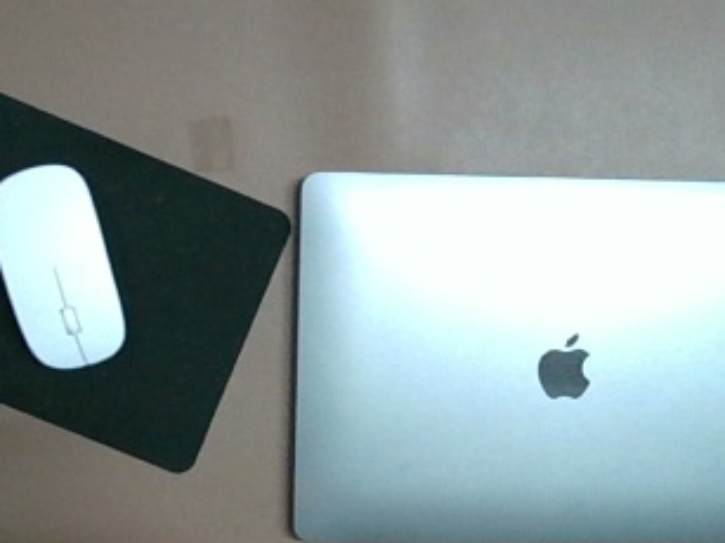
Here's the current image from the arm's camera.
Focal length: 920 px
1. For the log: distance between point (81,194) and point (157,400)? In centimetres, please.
12.2 cm.
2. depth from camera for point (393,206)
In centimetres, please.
52.5 cm.
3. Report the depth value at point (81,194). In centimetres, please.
49.0 cm.
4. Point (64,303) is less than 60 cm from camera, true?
Yes.
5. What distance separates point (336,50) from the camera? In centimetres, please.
52.7 cm.
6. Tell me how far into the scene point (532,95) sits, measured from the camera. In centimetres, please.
54.4 cm.
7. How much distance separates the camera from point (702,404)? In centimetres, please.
55.3 cm.
